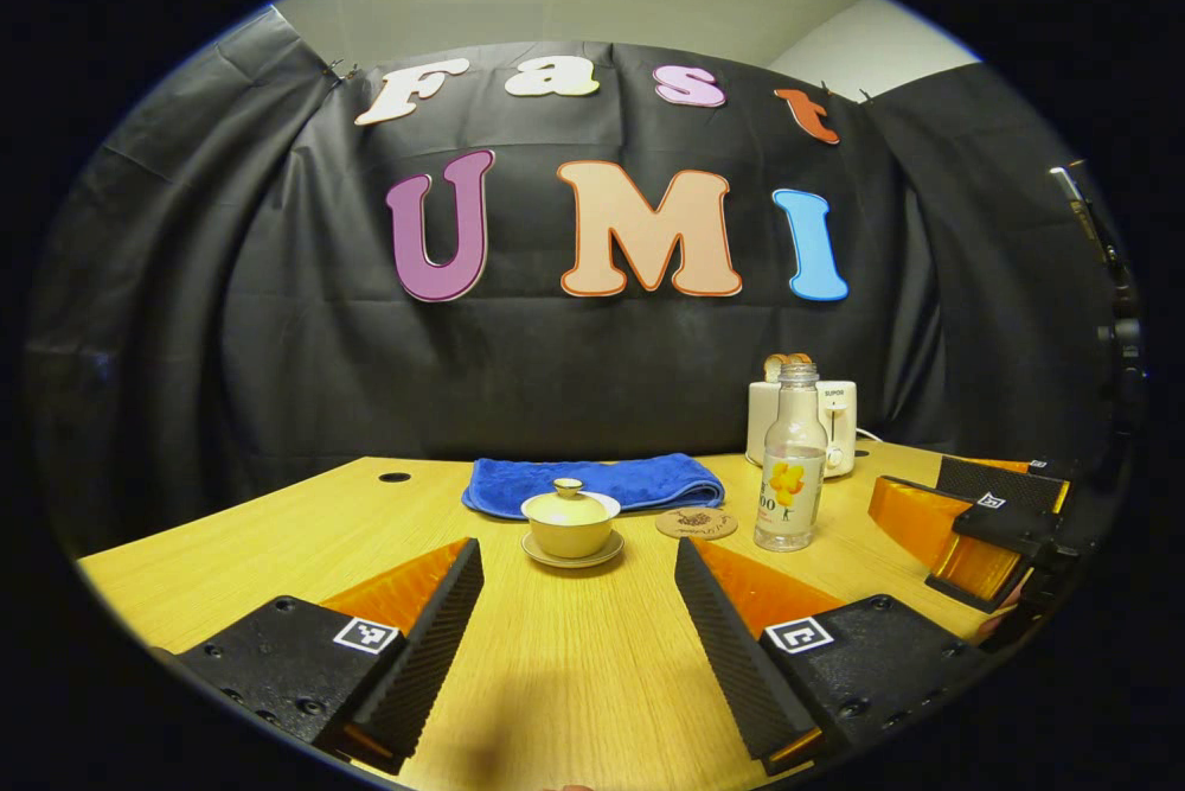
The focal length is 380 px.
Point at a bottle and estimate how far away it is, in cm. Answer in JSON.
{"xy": [794, 437], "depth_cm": 28.7}
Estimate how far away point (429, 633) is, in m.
0.075
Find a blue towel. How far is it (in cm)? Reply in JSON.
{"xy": [661, 482], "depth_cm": 48.3}
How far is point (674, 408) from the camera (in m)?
0.692
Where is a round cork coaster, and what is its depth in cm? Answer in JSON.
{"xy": [704, 523], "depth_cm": 37.4}
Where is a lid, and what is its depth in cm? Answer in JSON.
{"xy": [562, 508], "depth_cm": 29.9}
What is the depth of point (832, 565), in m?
0.240
